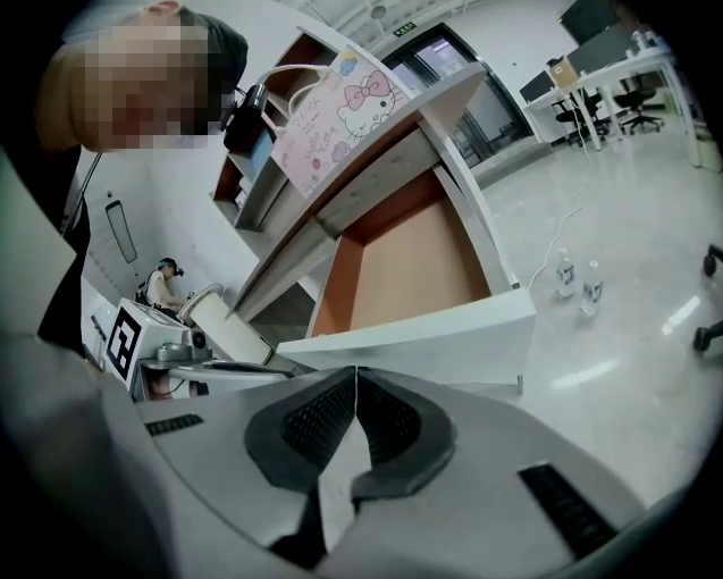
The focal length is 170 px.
### closer to camera: the spot at (269,283) or the spot at (230,350)?
spot at (269,283)

### I want the one farther from the camera, the spot at (410,136) or the spot at (401,225).
spot at (401,225)

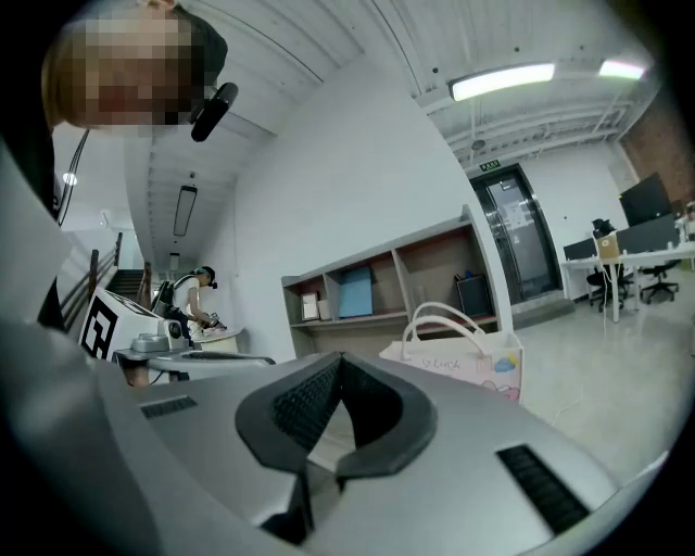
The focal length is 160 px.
### closer to camera: the spot at (212,255) or the bag near (457,357)?
bag near (457,357)

### I want the one farther from the camera, the spot at (394,194) or the spot at (363,364).
spot at (394,194)

